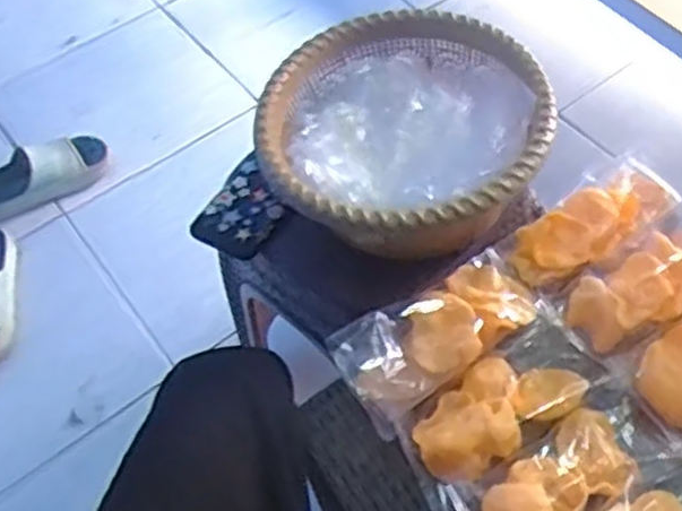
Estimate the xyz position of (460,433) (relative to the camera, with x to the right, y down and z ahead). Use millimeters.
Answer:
(100, 147, 681)

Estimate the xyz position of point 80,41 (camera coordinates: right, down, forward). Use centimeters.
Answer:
(-54.2, -45.5, 179.9)

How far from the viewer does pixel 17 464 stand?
1.30m

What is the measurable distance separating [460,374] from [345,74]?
1.100ft

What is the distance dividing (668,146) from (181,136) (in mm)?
926

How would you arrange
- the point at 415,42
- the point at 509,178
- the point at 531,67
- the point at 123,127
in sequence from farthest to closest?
1. the point at 123,127
2. the point at 415,42
3. the point at 531,67
4. the point at 509,178

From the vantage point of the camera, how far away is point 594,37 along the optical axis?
1.88m

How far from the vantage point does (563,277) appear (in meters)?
0.75

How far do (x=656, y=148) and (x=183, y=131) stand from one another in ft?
2.95

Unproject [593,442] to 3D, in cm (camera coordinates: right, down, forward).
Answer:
(20.6, 15.3, 65.8)

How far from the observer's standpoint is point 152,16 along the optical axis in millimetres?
1807

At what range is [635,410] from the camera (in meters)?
0.69

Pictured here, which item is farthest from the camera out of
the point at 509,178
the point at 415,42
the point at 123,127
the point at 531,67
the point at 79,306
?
the point at 123,127

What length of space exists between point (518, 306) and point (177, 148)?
1027 mm

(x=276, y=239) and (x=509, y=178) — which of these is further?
(x=276, y=239)

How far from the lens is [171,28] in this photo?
174.8 centimetres

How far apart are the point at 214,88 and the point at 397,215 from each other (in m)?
1.05

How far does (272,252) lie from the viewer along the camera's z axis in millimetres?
846

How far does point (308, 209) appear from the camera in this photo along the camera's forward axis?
0.69m

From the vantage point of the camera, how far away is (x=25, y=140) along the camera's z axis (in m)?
1.65

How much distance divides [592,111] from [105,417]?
1013 mm

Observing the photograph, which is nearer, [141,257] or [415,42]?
[415,42]

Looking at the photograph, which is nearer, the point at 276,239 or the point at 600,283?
the point at 600,283
